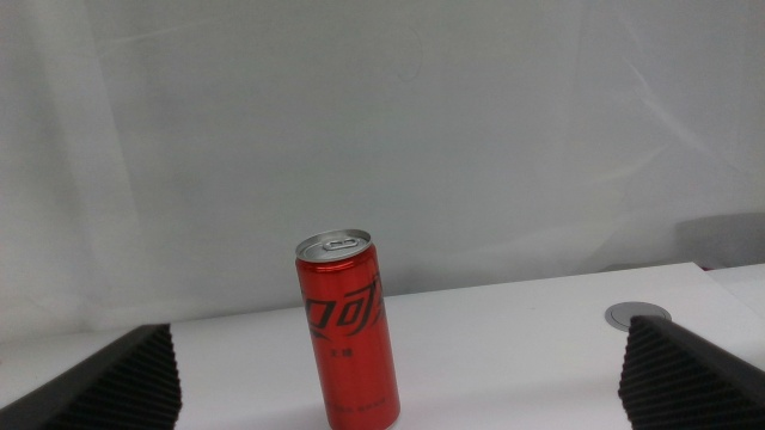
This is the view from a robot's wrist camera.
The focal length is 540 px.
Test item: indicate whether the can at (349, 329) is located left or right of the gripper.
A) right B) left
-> B)
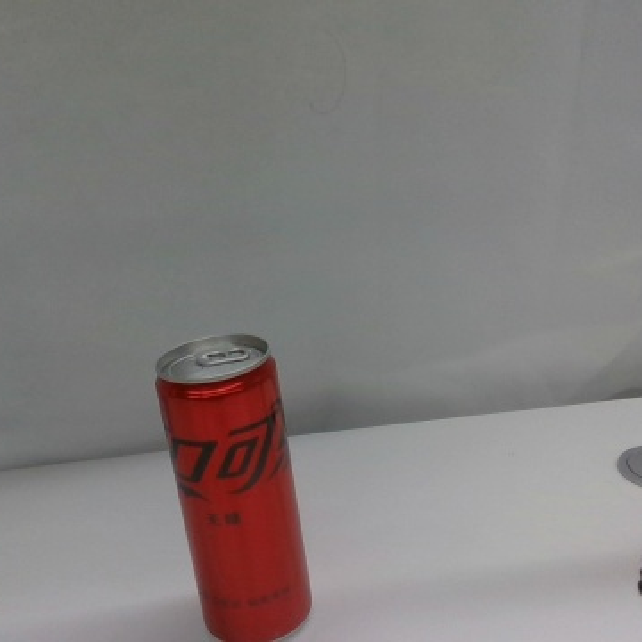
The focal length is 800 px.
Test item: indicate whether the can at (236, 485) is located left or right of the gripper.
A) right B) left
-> B)
